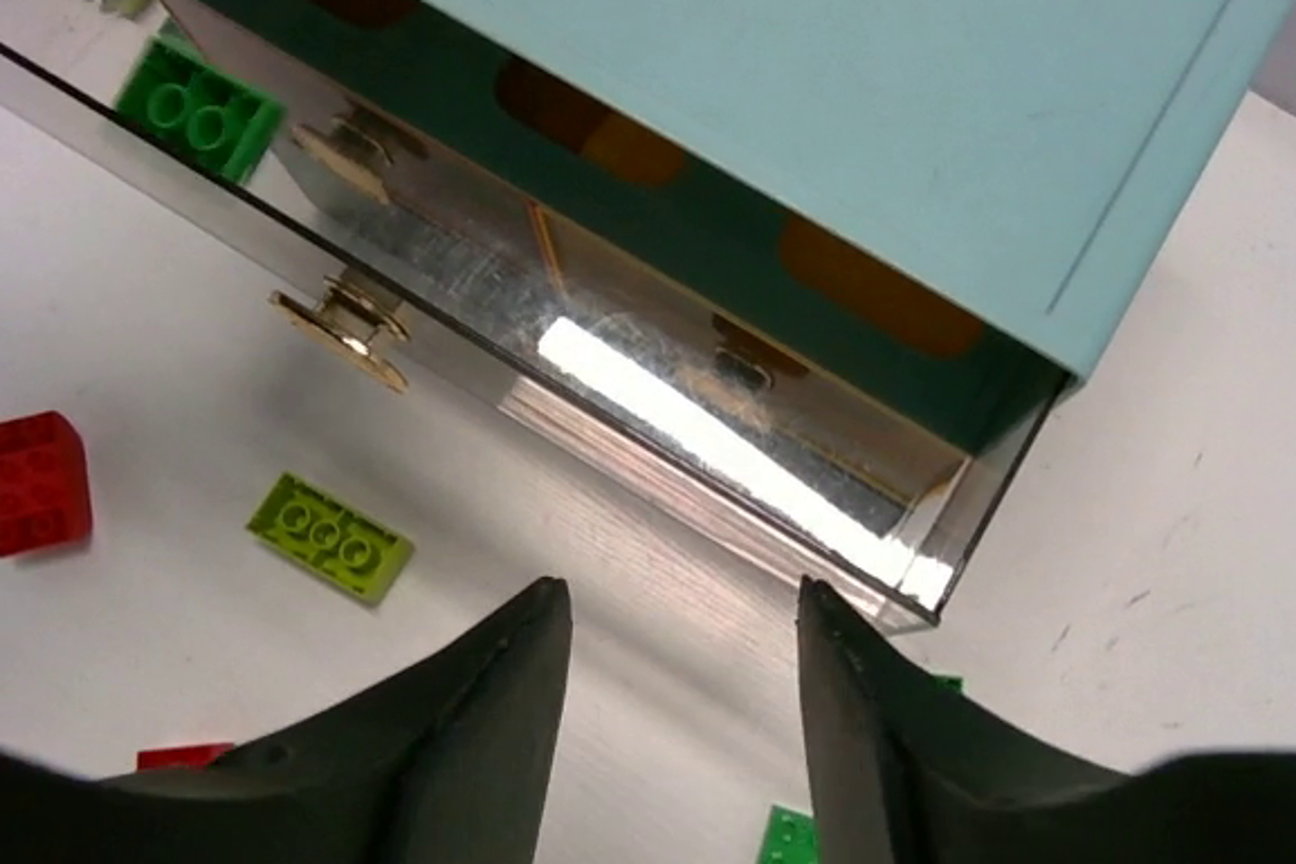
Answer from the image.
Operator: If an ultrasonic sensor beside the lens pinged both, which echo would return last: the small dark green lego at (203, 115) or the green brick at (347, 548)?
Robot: The green brick
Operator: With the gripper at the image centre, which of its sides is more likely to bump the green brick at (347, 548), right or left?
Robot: Left
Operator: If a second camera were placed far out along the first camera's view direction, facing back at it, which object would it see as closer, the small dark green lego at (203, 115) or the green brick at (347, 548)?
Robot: The green brick
